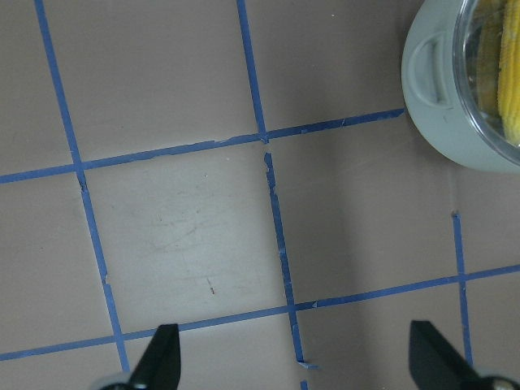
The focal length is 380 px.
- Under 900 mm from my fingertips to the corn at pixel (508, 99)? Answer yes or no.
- yes
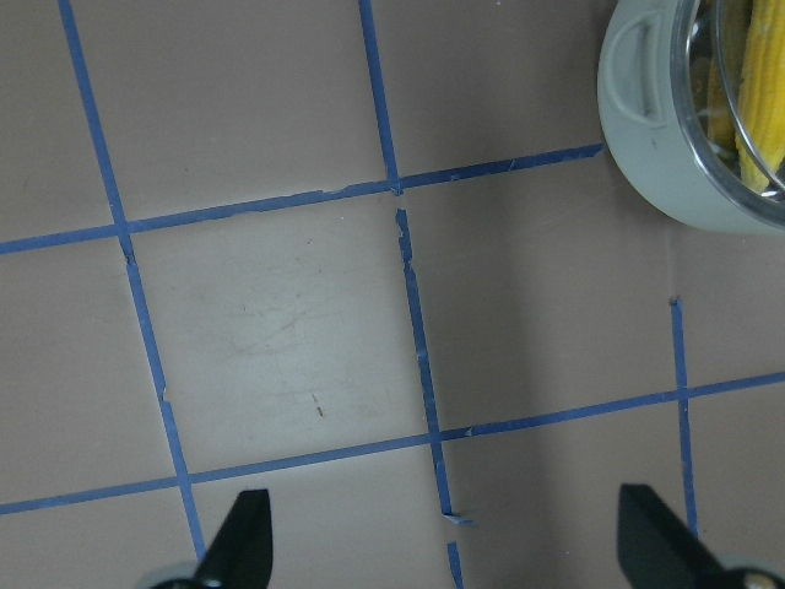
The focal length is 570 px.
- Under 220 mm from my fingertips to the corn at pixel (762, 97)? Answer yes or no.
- no
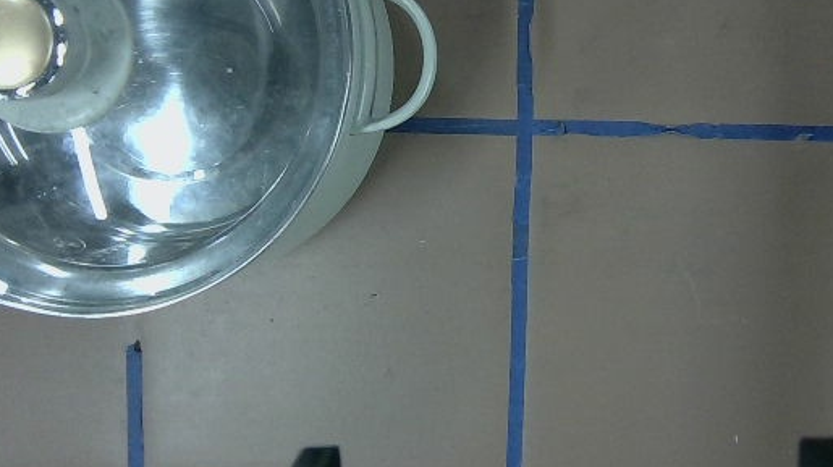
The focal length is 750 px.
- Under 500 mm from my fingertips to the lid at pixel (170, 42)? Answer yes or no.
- yes
